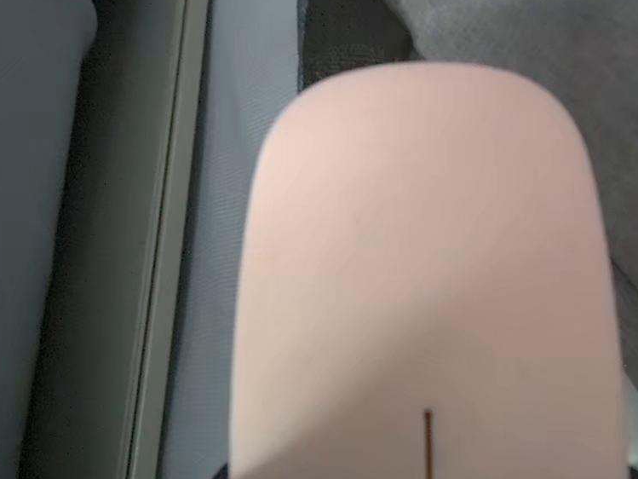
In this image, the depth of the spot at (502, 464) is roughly 3in.
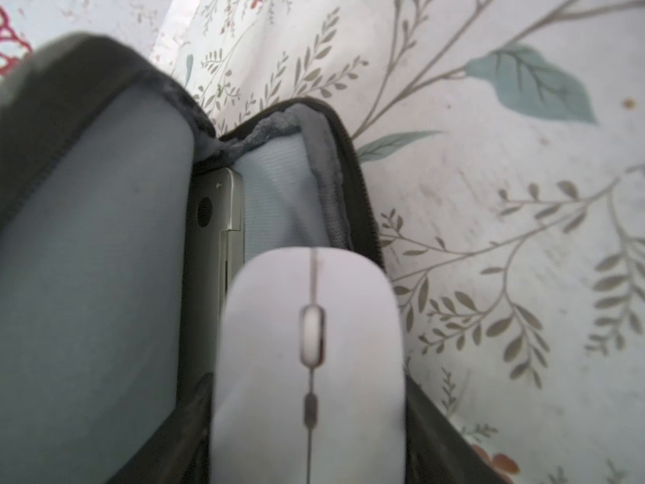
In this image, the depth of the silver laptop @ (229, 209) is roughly 5in.
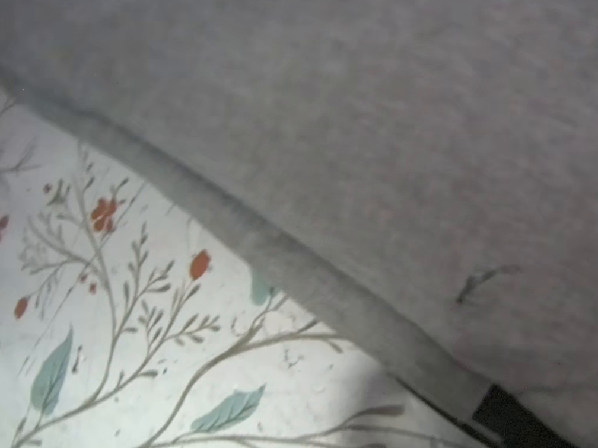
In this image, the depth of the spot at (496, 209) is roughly 3in.
